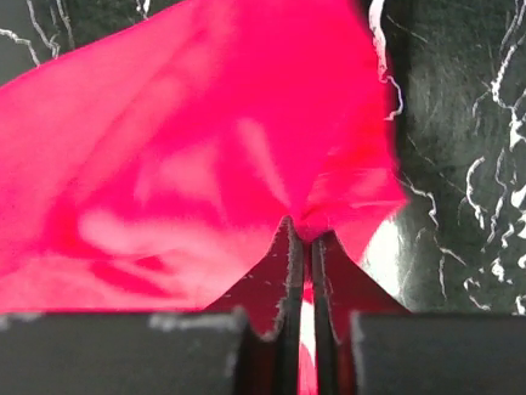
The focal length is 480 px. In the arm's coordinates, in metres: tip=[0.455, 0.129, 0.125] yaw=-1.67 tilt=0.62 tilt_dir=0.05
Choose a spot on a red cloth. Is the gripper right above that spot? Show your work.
Red cloth: pixel (129, 176)
Where the gripper would land: (329, 160)
Offset right in the image ≈ -0.103 m
Offset up in the image ≈ -0.010 m
Image right, in the arm's axes = (cos(yaw), sin(yaw)) = (cos(-1.67), sin(-1.67)) = (-0.099, -0.995)
Image up, in the arm's axes = (-sin(yaw), cos(yaw)) = (0.995, -0.099)
Move = offset right × image right + offset up × image up = -0.103 × (-0.099, -0.995) + (-0.010) × (0.995, -0.099) = (0.000, 0.103) m
Target = tip + move = (0.455, 0.129) + (0.000, 0.103) = (0.455, 0.232) m
Length of the move = √(0.000² + 0.103²) = 0.103 m
Lined up (within 0.02 m)? 0.103 ≥ 0.02, so no
